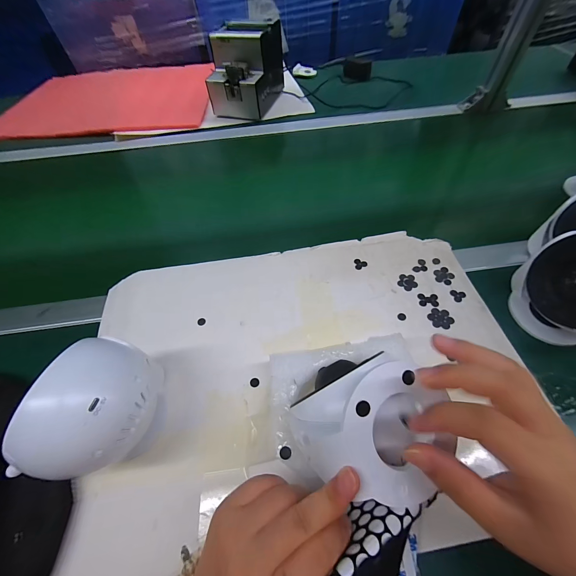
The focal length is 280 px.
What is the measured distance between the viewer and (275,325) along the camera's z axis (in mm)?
358

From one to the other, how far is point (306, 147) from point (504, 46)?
26.14 inches

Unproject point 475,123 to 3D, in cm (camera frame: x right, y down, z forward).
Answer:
(48.3, -42.5, 72.0)

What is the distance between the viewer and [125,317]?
1.192 ft

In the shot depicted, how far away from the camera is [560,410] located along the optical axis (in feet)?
0.947

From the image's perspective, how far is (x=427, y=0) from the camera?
2.796 feet

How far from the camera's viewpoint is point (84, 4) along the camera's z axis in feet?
2.469

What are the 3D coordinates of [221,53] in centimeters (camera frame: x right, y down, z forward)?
(-15.3, -53.8, 64.1)

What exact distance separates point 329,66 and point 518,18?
463 mm

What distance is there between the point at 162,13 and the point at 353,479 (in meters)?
1.188

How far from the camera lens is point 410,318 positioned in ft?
1.160

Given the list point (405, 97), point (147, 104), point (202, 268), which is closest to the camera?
point (202, 268)

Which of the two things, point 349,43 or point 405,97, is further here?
point 349,43

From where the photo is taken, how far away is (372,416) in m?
0.175

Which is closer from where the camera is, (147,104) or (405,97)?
(405,97)

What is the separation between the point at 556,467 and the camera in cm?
13.2

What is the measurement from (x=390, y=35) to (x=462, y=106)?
47.7cm

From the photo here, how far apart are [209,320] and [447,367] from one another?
28.2cm

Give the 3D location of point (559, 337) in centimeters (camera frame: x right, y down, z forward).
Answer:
(31.8, 5.8, 32.7)

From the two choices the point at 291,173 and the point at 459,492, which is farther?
the point at 291,173

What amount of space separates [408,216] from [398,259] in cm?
126.8

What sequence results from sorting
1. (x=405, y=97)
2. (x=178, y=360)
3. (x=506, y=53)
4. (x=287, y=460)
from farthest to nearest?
(x=405, y=97) > (x=506, y=53) > (x=178, y=360) > (x=287, y=460)

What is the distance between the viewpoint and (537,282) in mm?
314
